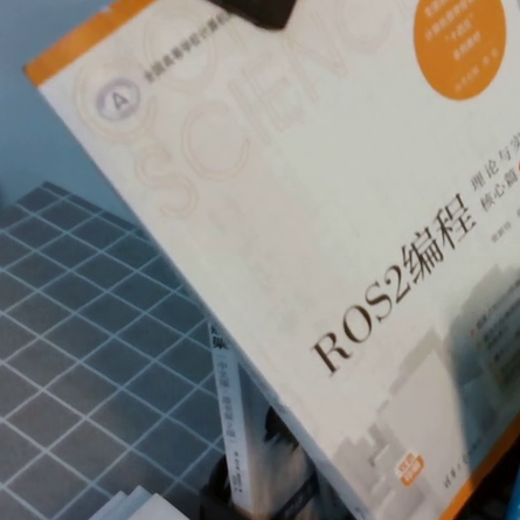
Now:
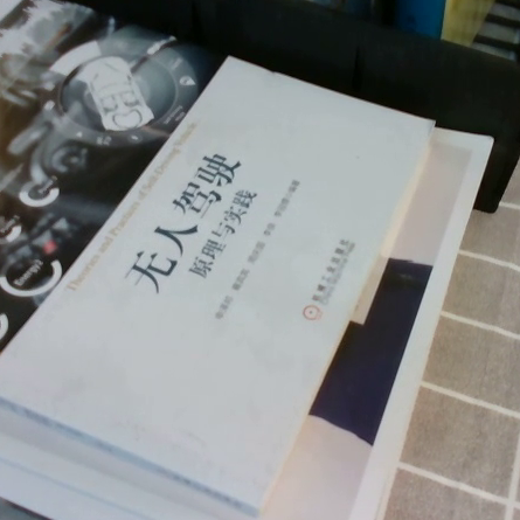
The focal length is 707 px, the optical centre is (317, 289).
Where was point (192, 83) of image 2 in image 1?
out of view
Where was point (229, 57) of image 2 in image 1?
out of view
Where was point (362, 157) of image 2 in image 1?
out of view
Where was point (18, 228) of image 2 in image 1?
out of view
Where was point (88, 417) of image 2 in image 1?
out of view
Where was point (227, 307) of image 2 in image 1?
out of view
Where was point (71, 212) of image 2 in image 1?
out of view
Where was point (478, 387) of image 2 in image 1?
out of view
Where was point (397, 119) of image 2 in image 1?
out of view
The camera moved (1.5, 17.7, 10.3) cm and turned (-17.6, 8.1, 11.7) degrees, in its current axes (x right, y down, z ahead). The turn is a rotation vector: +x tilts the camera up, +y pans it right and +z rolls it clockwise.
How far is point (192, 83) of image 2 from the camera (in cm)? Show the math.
Same point in image 1: out of view, so can't triangulate
Estimated depth ≈ 33.1 cm
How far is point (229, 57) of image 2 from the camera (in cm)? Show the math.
Same point in image 1: out of view, so can't triangulate
Estimated depth ≈ 34.2 cm
